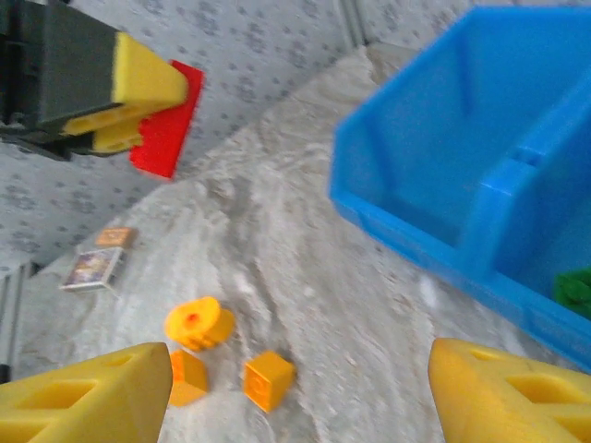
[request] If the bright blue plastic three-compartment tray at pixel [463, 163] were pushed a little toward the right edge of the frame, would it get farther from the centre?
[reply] yes
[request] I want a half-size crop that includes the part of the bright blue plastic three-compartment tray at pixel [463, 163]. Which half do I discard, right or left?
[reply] left
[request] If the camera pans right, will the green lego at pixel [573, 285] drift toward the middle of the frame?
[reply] yes
